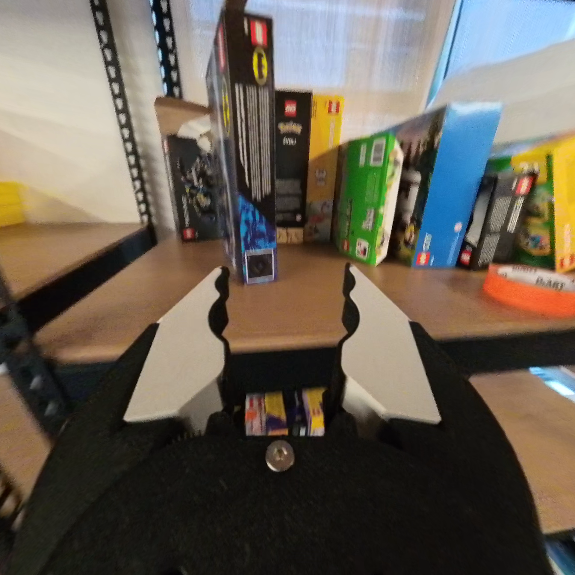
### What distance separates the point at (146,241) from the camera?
0.669 metres

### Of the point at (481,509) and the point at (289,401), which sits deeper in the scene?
the point at (289,401)

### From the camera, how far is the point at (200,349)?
0.079 metres

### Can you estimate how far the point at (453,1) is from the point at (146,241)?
1.012 metres

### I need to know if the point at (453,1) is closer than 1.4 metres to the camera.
yes

